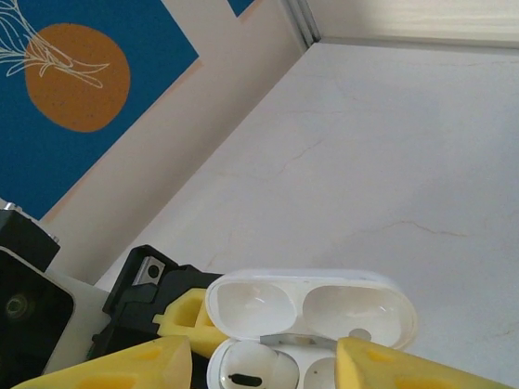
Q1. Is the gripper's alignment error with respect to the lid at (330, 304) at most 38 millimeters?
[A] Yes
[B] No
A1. A

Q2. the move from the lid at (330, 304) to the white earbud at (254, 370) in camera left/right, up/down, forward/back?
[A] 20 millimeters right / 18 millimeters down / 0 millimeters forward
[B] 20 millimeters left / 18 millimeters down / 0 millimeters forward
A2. B

